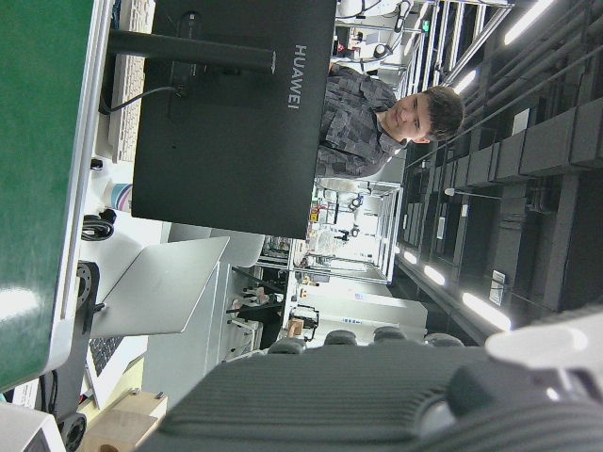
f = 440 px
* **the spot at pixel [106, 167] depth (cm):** 79.8
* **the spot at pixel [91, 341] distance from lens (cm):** 86.6
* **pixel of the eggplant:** Not in frame
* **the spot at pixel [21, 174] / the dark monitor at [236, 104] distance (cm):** 52.5
